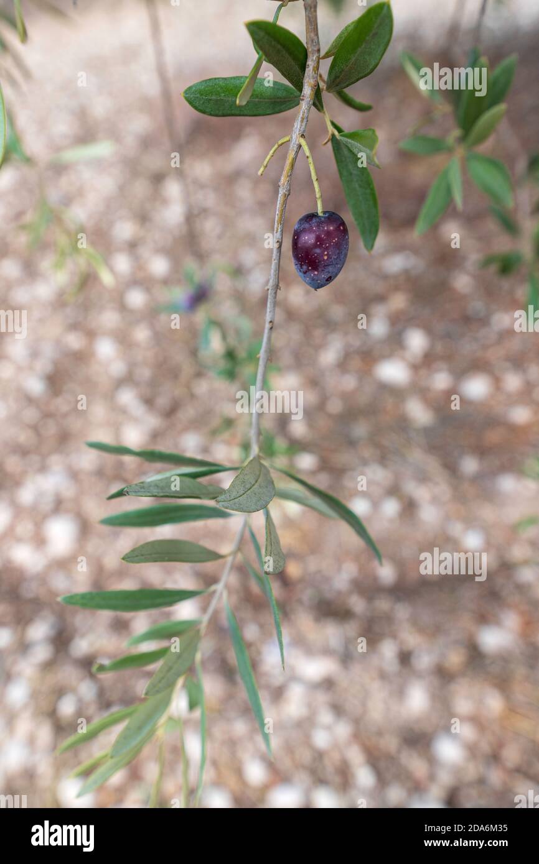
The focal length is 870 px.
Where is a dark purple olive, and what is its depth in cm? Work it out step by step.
Pixel: (319, 247)
Opposite edges: (315, 290), (325, 210)
Span in the image = √((325 − 315)² + (290 − 210)²) = 81 px
True span ≈ 2.1 cm
Depth = focal length × true span ÷ span in the image = 870 × 2.1 ÷ 81 = 22.6 cm
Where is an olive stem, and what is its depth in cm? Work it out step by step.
Pixel: (312, 174)
Opposite edges: (303, 135), (321, 214)
Span in the image = √((321 − 303)² + (214 − 135)²) = 81 px
True span ≈ 1.9 cm
Depth = focal length × true span ÷ span in the image = 870 × 1.9 ÷ 81 = 20.4 cm
